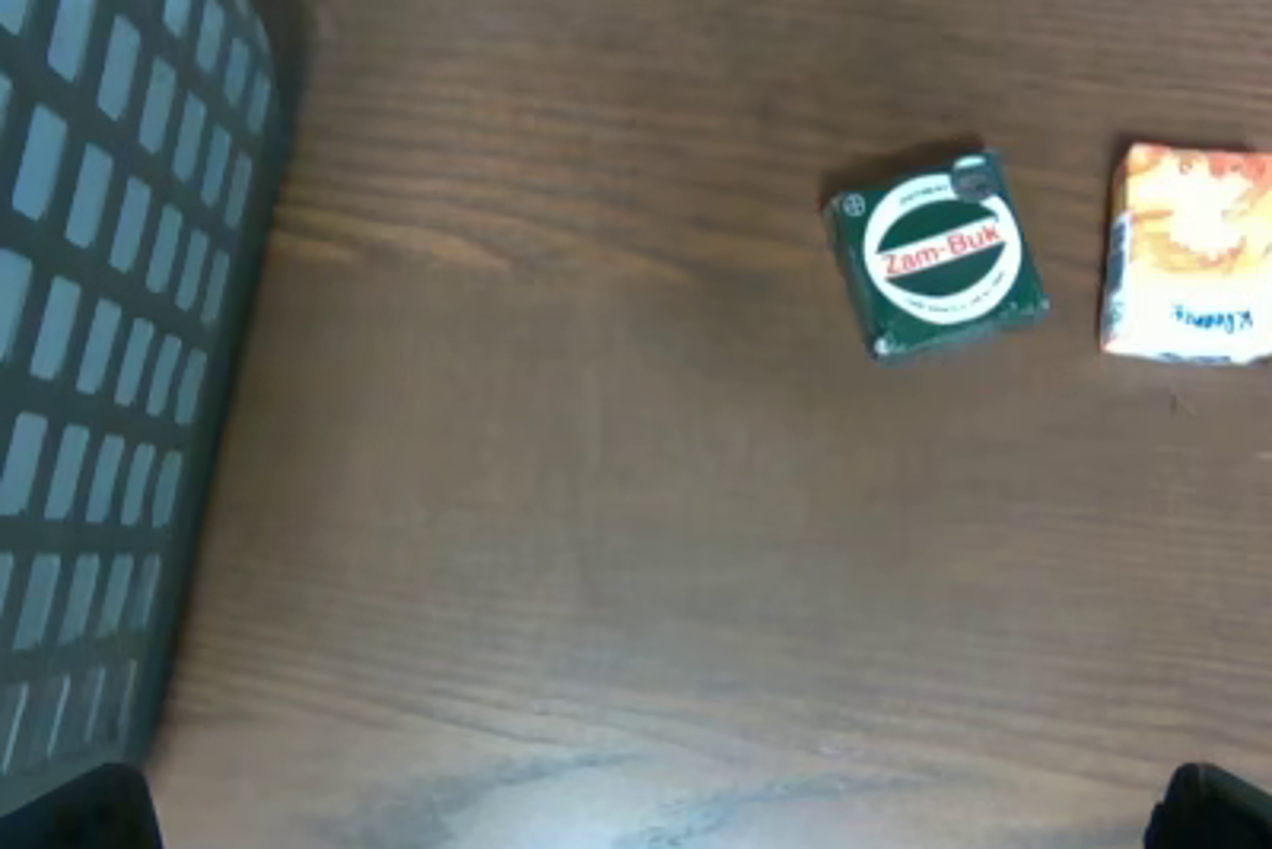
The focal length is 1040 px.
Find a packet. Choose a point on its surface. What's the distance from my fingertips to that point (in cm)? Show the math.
Where the fingertips would meet: at (632, 825), depth ≈ 9.5 cm
Packet: at (1190, 300), depth ≈ 36.2 cm
Ahead = object depth - fingertip depth = 36.2 - 9.5 = 26.7 cm
Right of the fingertips ≈ 19.4 cm
Down from the fingertips ≈ -9.0 cm
Total distance = √(ahead² + right² + down²) = √(26.7² + 19.4² + (-9.0)²) = 34.2 cm
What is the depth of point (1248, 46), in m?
0.401
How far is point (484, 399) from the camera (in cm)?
40.3
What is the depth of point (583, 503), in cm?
39.6
